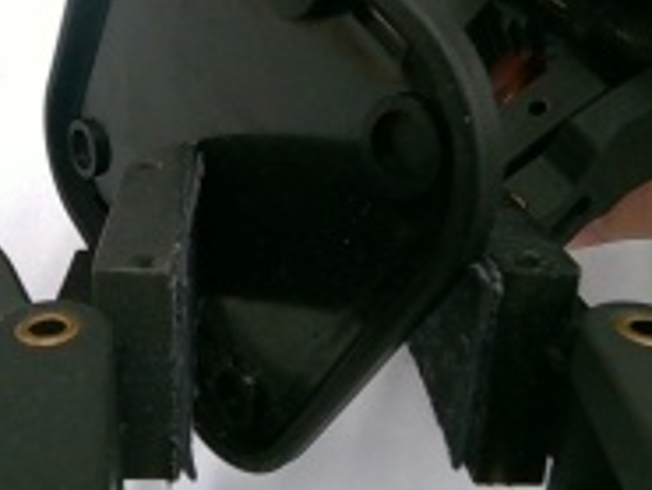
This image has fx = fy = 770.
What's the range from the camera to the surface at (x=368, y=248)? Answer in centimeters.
It's 8.7 cm away.

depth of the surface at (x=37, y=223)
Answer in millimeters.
It's roughly 226 mm from the lens.

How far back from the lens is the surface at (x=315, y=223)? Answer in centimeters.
Somewhere near 9.2 cm.

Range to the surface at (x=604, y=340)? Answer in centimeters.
Looks like 7.4 cm.

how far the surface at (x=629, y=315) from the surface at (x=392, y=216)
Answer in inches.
Just about 1.0 in.

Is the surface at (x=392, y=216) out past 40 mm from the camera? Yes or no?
Yes

